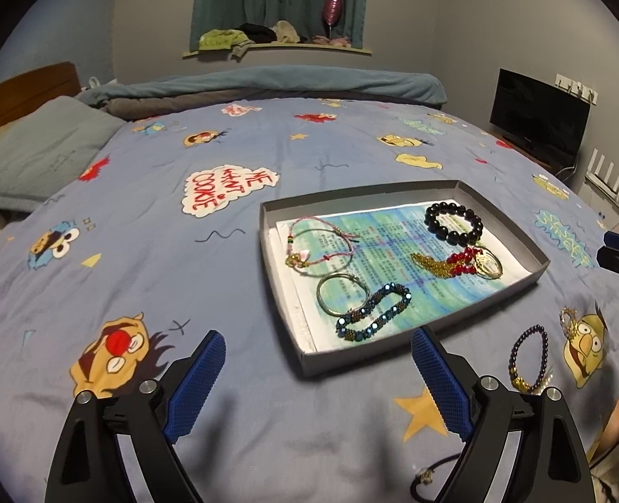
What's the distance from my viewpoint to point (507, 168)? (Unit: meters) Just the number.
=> 0.51
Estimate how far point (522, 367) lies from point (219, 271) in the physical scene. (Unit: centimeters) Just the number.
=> 30
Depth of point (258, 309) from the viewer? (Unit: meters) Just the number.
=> 0.21
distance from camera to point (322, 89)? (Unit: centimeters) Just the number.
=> 99
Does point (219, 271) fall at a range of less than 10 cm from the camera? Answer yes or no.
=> no
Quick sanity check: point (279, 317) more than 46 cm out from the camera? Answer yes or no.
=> no
